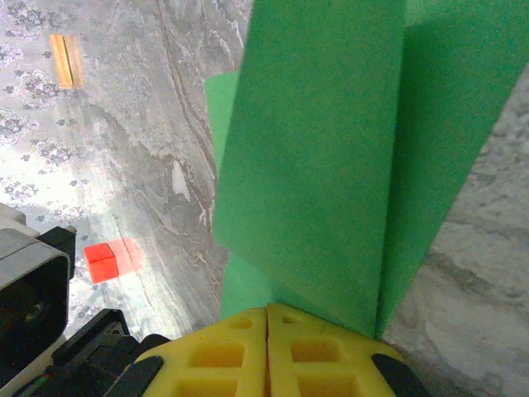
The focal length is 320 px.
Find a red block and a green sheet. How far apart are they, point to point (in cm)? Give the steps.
Red block: pixel (100, 256), depth ~ 40.5 cm
Green sheet: pixel (302, 215), depth ~ 7.6 cm
Difference in the image plane ~ 22.8 cm
Depth difference = 40.5 - 7.6 = 32.9 cm
Distance = sqrt(difference in the image plane**2 + depth difference**2) = sqrt(22.8**2 + 32.9**2) = 40.0 cm
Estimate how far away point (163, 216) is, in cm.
18.9
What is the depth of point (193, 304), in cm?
17.4
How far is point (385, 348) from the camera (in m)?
0.066
